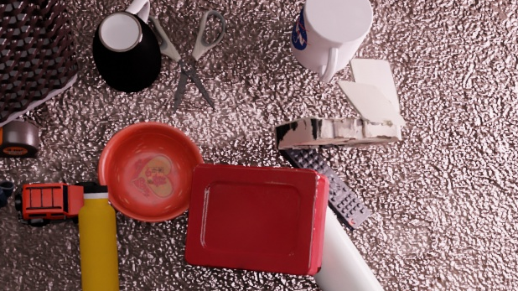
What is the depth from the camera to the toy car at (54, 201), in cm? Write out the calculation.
Edges: (15, 194), (105, 193)
True span across the view: about 10.9 cm
Span in the image = sqrt((105 - 15)^2 + (194 - 193)^2) = 90 px
Focal length: about 770 px
Distance from the camera = focal length * true span / span in the image = 770 * 10.9 / 90 = 93.3 cm
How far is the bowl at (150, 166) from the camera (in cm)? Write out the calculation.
Edges: (99, 162), (203, 162)
True span across the view: about 13.0 cm
Span in the image = 203 - 99 = 104 px
Distance from the camera = focal length * true span / span in the image = 770 * 13.0 / 104 = 96.2 cm
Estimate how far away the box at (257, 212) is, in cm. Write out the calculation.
Edges: (187, 219), (325, 219)
True span across the view: about 16.3 cm
Span in the image = 325 - 187 = 138 px
Distance from the camera = focal length * true span / span in the image = 770 * 16.3 / 138 = 90.9 cm
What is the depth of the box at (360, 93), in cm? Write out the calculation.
Edges: (277, 126), (403, 125)
True span across the view: about 15.4 cm
Span in the image = sqrt((403 - 277)^2 + (126 - 125)^2) = 126 px
Distance from the camera = focal length * true span / span in the image = 770 * 15.4 / 126 = 94.1 cm
